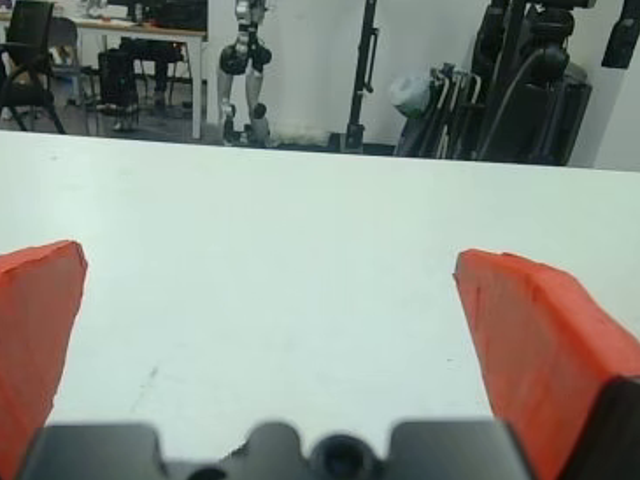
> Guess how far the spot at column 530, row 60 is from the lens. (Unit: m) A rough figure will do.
1.9 m
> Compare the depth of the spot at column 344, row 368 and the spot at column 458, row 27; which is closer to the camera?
the spot at column 344, row 368
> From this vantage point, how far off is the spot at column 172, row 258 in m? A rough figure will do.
0.4 m
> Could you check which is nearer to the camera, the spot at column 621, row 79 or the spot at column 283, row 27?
the spot at column 621, row 79
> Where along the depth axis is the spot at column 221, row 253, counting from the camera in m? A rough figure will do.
0.4 m
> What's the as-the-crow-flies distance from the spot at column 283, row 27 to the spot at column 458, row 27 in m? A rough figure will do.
0.9 m
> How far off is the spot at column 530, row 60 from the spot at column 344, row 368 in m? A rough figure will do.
1.9 m
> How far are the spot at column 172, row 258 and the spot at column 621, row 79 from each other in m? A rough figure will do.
2.6 m
